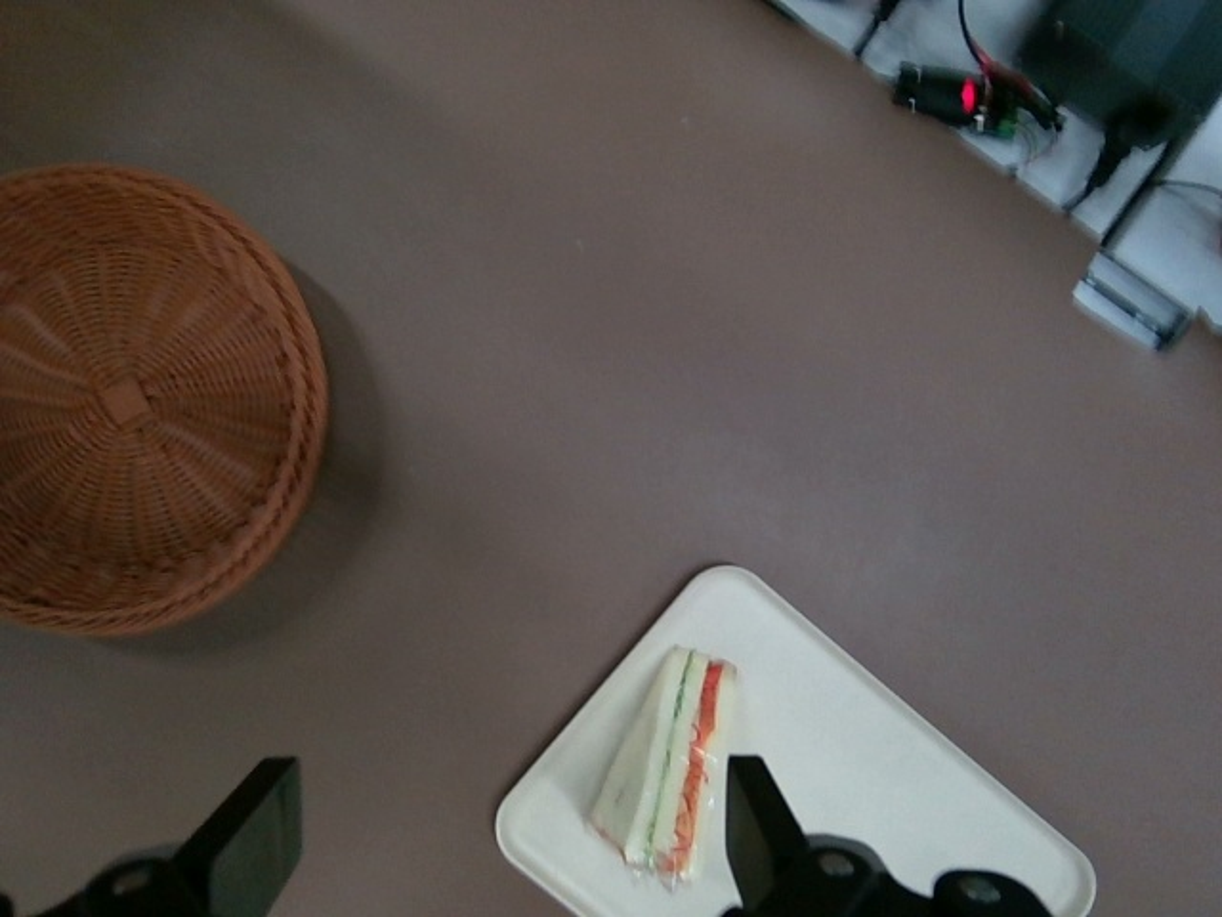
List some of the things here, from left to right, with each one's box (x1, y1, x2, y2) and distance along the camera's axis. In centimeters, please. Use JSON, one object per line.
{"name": "brown wicker basket", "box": [0, 164, 328, 634], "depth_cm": 49.0}
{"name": "white rectangular tray", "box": [496, 567, 1096, 917], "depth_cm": 52.2}
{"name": "wrapped sandwich", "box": [590, 648, 737, 885], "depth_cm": 44.8}

